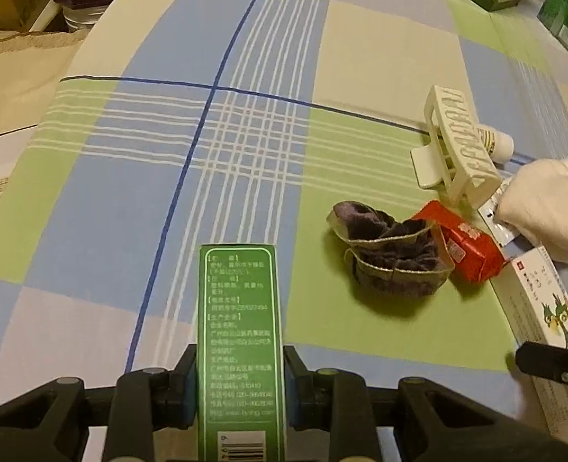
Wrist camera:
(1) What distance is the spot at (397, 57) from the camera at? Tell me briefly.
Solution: I'd say 331 mm.
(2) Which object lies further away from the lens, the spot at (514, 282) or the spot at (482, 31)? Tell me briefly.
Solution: That's the spot at (482, 31).
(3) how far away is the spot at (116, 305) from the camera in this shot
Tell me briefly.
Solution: Somewhere near 192 mm.
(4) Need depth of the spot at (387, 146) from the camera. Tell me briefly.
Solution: 274 mm or so.
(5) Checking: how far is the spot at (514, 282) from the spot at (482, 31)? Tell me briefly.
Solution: Roughly 347 mm in a straight line.
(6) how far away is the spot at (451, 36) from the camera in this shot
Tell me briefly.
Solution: The camera is 372 mm from the spot at (451, 36).
